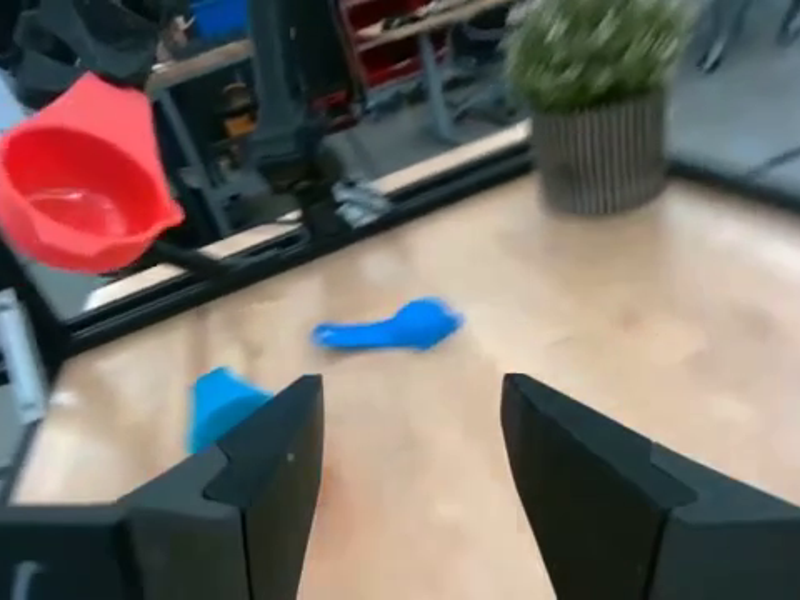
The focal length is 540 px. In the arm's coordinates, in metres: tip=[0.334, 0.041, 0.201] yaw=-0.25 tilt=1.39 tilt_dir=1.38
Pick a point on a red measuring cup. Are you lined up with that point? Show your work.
Red measuring cup: pixel (84, 207)
Spot straight below the gripper: below the picture
Error right in the picture ≈ -0.114 m
Error up in the picture ≈ 0.114 m
Picture right, in the arm's axes = (cos(yaw), sin(yaw)) = (cos(-0.25), sin(-0.25)) = (0.969, -0.247)
Picture up, in the arm's axes = (-sin(yaw), cos(yaw)) = (0.247, 0.969)
Move = error right * picture right + error up * picture up = -0.114 * (0.969, -0.247) + 0.114 * (0.247, 0.969) = (-0.082, 0.139) m
Target = tip + move = (0.334, 0.041) + (-0.082, 0.139) = (0.252, 0.180) m
Distance to move = sqrt((-0.082)^2 + 0.139^2) = 0.161 m
Lined up (within 0.02 m)? 0.161 >= 0.02, so no
